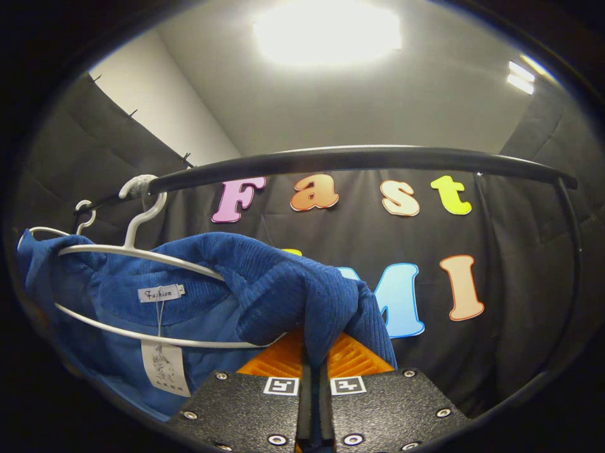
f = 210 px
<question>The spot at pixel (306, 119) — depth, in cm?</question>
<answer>186.8</answer>
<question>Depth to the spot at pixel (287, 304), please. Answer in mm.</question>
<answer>105</answer>
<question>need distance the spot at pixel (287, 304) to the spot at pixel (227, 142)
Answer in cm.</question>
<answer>255.2</answer>
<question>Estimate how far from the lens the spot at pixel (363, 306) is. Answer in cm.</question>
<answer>12.0</answer>
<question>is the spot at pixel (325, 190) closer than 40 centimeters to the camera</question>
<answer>nope</answer>
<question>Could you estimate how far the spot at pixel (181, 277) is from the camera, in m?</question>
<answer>0.169</answer>
